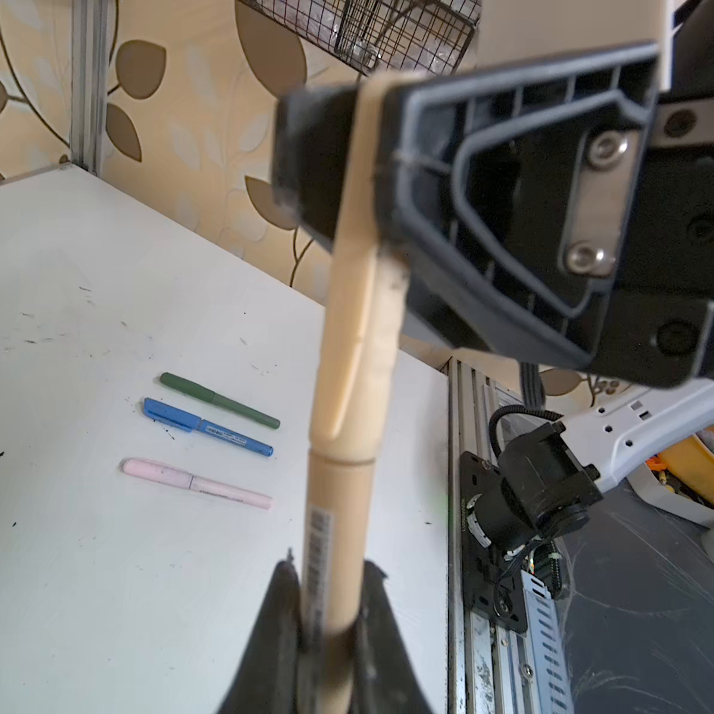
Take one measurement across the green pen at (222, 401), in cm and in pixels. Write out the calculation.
Physical span ≈ 13.8 cm
Endpoints: (160, 376), (279, 424)
Span in the image = √((279 − 160)² + (424 − 376)²) = 128 px
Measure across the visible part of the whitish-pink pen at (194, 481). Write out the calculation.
Physical span ≈ 13.9 cm
Endpoints: (122, 463), (271, 501)
Span in the image = √((271 − 122)² + (501 − 463)²) = 154 px
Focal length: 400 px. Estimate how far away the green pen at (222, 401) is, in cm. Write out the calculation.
Distance = focal length × physical span ÷ span in the image = 400 × 13.8 ÷ 128 = 43.1 cm
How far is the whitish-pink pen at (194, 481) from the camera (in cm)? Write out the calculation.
Distance = focal length × physical span ÷ span in the image = 400 × 13.9 ÷ 154 = 36.1 cm
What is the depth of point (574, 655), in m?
0.41
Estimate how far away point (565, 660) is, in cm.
40.4
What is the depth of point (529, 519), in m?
0.41
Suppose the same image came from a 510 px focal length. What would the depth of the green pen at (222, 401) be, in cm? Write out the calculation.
Distance = focal length × physical span ÷ span in the image = 510 × 13.8 ÷ 128 = 55.0 cm
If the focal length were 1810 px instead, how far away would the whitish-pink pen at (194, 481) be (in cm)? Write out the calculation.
Distance = focal length × physical span ÷ span in the image = 1810 × 13.9 ÷ 154 = 163.4 cm
